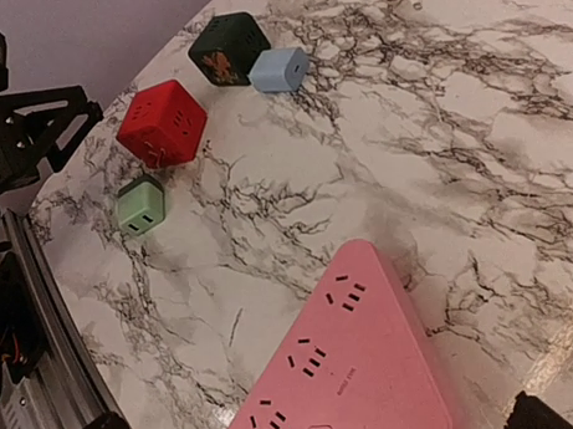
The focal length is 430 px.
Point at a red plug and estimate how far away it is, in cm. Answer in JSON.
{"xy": [164, 121], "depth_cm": 36.8}
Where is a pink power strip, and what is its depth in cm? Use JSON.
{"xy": [352, 391], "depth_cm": 20.2}
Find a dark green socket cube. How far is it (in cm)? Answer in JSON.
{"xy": [231, 42], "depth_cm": 38.5}
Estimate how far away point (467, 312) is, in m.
0.235
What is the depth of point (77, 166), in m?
0.513
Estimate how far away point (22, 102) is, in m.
0.268
